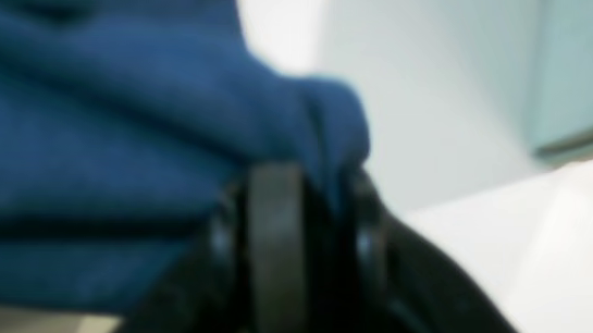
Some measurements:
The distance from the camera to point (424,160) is 30cm.
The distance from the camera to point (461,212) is 30cm.
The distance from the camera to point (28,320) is 22cm.
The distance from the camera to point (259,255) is 9cm.
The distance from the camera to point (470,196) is 30cm.
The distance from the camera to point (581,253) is 32cm.
